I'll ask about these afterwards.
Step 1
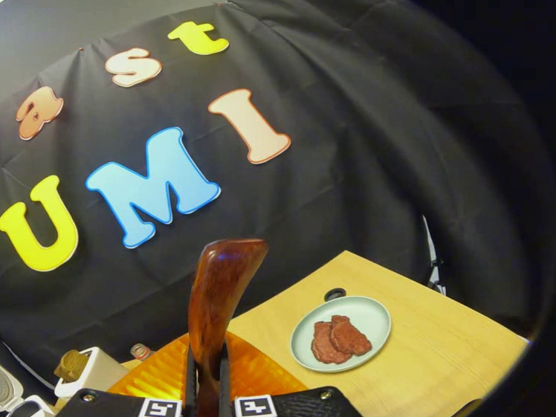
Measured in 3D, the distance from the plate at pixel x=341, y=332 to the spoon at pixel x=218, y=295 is 40.2 centimetres.
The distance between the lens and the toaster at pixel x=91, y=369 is 29.0 centimetres.
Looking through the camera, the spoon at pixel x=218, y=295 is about 8.5 centimetres away.
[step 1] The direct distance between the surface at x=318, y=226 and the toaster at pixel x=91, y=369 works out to 77.7 centimetres.
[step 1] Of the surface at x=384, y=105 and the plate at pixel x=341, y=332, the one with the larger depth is the surface at x=384, y=105.
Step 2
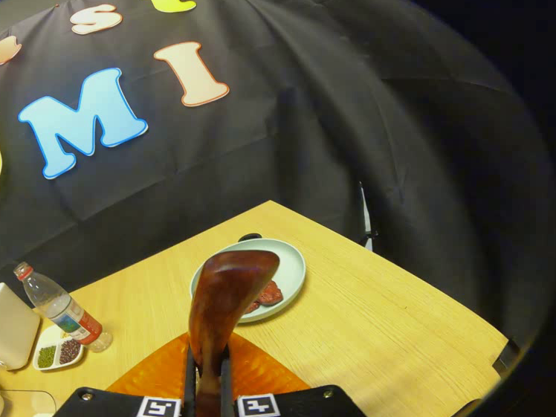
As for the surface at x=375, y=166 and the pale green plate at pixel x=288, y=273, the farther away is the surface at x=375, y=166.
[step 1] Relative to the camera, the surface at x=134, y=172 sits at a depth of 60.0 centimetres.
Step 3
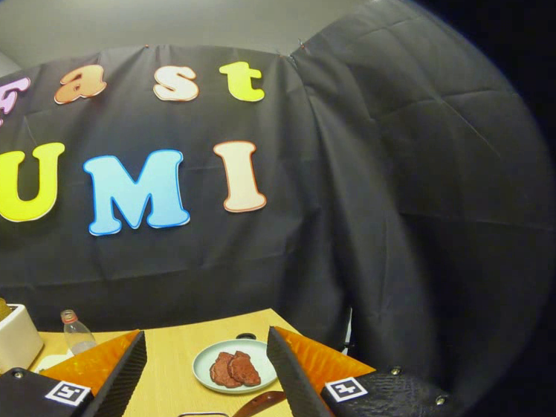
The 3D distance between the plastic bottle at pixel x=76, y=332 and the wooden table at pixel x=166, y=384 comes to 21.6 centimetres.
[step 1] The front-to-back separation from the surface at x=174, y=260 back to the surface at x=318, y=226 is 12.7 centimetres.
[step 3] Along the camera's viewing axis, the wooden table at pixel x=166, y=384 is 31.2 centimetres out.
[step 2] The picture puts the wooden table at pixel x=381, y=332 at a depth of 23.8 centimetres.
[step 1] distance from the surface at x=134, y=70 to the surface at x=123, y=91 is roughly 11.2 centimetres
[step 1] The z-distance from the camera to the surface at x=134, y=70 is 60.0 centimetres.
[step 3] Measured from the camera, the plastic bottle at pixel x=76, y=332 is 24.9 centimetres away.
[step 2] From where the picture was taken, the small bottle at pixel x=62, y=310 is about 21.0 centimetres away.
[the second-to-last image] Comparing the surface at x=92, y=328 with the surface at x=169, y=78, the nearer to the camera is the surface at x=92, y=328.
